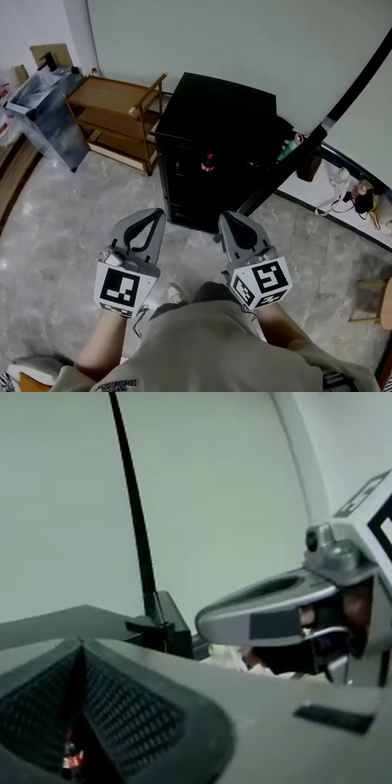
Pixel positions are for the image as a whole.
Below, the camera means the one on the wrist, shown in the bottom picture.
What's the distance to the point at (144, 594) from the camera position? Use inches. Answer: Approximately 52.1 inches.
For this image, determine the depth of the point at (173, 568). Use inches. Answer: The depth is 56.3 inches.
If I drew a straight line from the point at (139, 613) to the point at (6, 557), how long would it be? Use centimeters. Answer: 74.2 centimeters or so.
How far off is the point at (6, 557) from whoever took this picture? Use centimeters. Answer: Estimated at 83.0 centimeters.
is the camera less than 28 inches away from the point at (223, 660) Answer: No
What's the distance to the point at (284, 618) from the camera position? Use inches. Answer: Maybe 6.7 inches.
